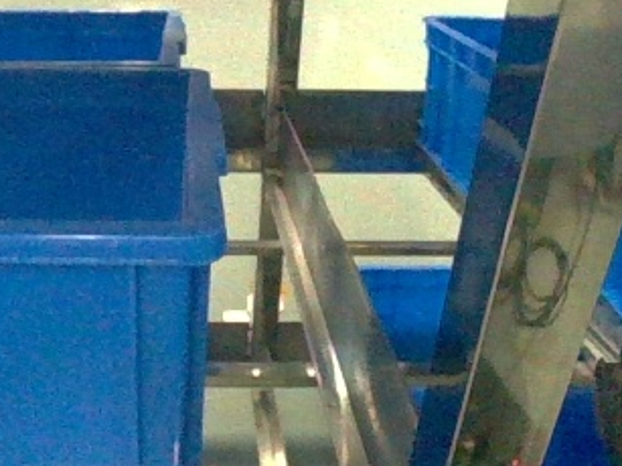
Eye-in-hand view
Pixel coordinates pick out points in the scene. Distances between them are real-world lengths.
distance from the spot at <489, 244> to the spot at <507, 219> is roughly 16 millimetres
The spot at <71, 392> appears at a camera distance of 397 millimetres.
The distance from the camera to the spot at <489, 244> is 283 millimetres.
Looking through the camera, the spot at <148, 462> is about 426 millimetres away.
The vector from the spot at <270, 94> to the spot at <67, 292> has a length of 696 millimetres.
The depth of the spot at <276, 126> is 1045 millimetres.
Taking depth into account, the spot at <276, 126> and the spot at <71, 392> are 686 millimetres apart.
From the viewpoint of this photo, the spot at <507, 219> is 270 millimetres away.
